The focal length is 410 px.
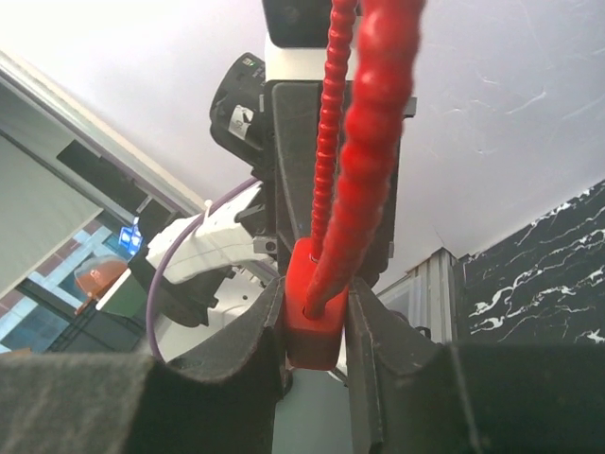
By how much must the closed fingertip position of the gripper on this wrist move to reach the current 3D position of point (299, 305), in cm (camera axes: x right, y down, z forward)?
(-0.7, 0.2, -3.0)

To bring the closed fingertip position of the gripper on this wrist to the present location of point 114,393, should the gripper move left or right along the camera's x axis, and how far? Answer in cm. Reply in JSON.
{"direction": "left", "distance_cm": 2.1}

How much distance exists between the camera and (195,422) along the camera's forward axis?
0.162ft

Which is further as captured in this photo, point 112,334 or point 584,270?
point 112,334

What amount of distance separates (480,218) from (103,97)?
71.3 centimetres

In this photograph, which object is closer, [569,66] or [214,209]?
[214,209]

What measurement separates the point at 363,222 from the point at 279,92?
14.3cm

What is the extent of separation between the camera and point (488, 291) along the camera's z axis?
0.611 m

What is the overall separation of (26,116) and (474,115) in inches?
128.74

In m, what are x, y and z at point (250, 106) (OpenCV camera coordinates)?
(-0.034, -0.080, 0.275)

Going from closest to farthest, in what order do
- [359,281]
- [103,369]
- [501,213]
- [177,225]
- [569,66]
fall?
1. [103,369]
2. [359,281]
3. [177,225]
4. [569,66]
5. [501,213]

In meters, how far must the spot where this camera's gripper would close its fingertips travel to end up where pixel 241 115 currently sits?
0.168

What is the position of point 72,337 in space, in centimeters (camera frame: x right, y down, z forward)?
(-115.8, 55.6, 211.0)

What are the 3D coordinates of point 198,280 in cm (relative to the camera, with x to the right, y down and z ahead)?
(-12.8, 6.6, 51.1)

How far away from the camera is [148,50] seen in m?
0.679

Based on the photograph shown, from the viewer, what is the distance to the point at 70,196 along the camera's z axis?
290.3 cm

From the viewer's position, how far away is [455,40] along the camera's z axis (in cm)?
56.6

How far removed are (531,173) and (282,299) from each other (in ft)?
2.166

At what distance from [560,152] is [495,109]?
12.7 centimetres

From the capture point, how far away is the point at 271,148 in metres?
0.219

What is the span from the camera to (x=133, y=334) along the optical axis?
2296 millimetres

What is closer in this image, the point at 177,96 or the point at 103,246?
the point at 177,96

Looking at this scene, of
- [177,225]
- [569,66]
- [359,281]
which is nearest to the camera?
[359,281]

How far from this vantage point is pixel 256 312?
0.106 m

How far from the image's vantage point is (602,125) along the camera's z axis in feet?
1.900

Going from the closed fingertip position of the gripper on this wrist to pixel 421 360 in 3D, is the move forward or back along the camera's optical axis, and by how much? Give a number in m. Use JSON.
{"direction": "back", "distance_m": 0.079}

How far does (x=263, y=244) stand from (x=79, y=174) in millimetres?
795
